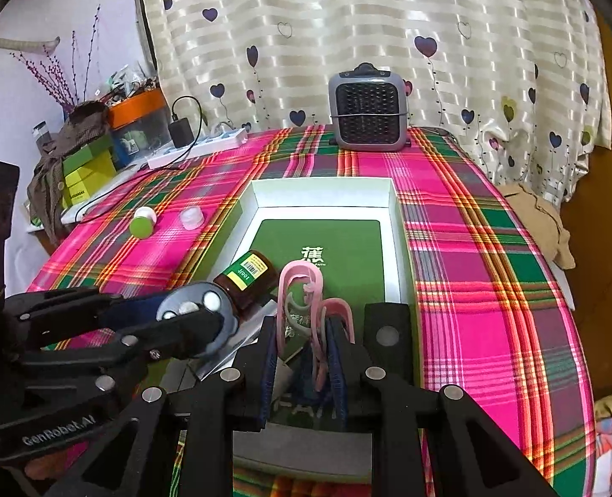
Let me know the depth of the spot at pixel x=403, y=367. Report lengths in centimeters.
Maybe 11.4 cm.
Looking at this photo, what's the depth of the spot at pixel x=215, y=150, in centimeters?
The camera is 50.8 cm from the spot at pixel x=215, y=150.
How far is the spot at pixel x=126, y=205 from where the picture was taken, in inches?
Its depth is about 15.7 in.
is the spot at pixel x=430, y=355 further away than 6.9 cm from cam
Yes.
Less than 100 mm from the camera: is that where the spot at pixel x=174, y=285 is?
No.
